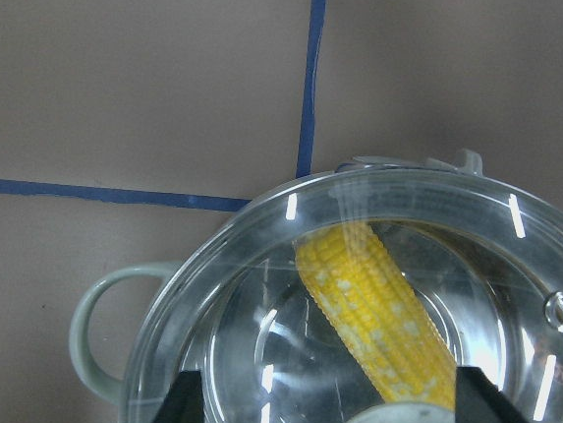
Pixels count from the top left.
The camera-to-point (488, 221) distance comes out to 8.0 inches.
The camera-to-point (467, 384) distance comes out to 5.3 inches.
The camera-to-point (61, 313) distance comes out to 13.3 inches.
